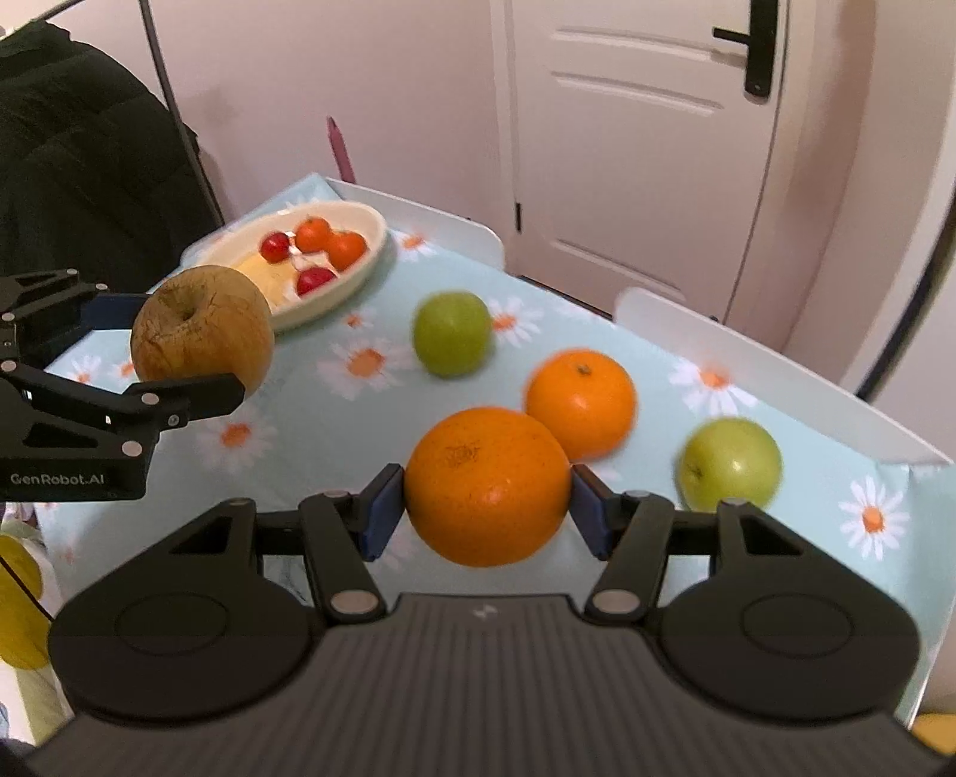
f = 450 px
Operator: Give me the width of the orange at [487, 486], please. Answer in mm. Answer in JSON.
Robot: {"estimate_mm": 49}
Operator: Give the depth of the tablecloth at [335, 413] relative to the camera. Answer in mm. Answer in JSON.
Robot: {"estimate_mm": 270}
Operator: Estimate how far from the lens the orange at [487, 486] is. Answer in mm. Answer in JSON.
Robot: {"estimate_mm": 118}
